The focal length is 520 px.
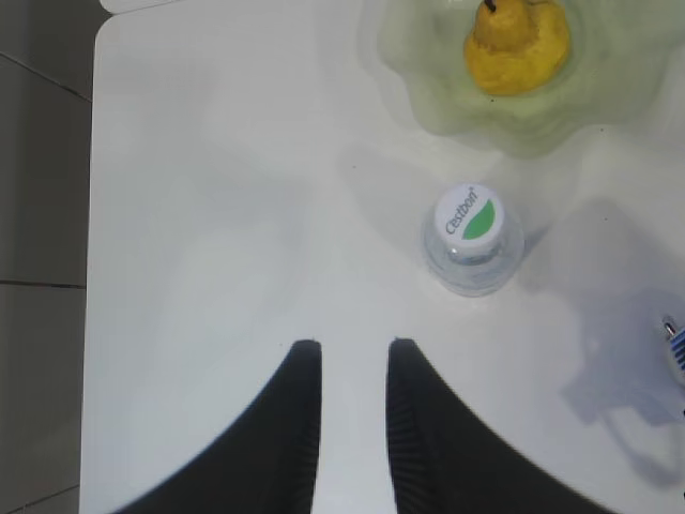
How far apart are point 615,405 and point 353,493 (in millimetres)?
202

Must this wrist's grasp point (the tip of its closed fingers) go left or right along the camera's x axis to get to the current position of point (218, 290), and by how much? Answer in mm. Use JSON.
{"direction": "left", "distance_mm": 112}

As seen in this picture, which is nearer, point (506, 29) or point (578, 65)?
point (506, 29)

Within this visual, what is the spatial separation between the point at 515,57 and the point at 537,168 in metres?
0.088

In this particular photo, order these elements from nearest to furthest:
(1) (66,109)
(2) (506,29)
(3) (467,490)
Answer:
(3) (467,490), (2) (506,29), (1) (66,109)

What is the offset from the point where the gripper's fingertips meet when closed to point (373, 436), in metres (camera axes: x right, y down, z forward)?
(0.021, 0.121, 0.290)

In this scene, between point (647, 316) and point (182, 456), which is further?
point (182, 456)

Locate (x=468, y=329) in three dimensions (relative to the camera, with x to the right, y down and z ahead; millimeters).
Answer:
(96, 68, 404)

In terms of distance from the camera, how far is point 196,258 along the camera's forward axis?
475 mm

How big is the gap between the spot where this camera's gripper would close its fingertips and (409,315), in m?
0.302

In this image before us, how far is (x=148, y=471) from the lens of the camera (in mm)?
455

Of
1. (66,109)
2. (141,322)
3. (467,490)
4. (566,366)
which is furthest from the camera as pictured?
(66,109)

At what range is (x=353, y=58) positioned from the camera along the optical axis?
0.465 m

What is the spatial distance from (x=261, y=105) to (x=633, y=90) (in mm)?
303

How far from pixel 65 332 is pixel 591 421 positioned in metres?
0.976

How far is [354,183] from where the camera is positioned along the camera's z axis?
44.6cm

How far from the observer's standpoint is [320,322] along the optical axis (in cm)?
43.5

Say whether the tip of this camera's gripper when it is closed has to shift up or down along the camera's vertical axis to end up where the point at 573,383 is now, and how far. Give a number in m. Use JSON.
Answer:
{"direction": "down", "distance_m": 0.071}

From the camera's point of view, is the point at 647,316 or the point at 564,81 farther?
the point at 564,81

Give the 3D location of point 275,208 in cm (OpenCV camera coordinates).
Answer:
(-5.9, -2.8, 46.2)

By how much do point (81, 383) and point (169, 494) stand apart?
0.492 metres

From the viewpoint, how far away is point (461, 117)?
40.9 centimetres

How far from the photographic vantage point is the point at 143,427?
1.518ft

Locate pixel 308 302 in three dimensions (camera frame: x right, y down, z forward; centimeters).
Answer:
(-2.9, 5.3, 44.1)

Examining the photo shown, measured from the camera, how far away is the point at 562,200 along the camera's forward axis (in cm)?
40.1

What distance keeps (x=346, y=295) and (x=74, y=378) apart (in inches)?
33.08

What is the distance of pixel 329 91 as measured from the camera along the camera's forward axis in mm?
466
